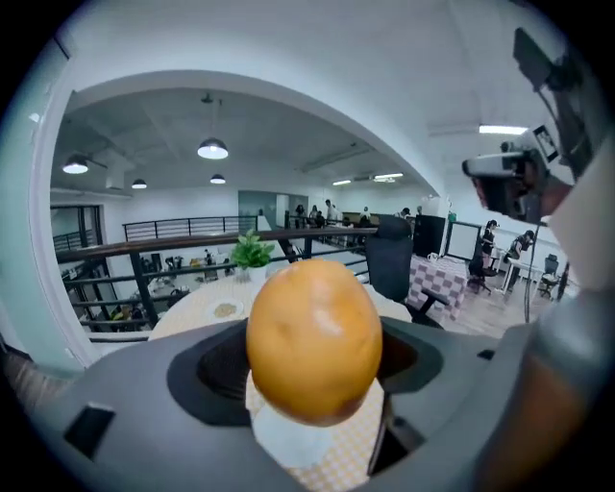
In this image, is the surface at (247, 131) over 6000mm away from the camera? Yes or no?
No

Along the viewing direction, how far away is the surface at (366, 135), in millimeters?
1415mm

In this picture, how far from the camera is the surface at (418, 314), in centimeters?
88.2cm

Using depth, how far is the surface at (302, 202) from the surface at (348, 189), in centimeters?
255.1cm

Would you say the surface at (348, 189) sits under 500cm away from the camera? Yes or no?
No

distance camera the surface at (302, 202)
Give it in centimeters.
734.4cm

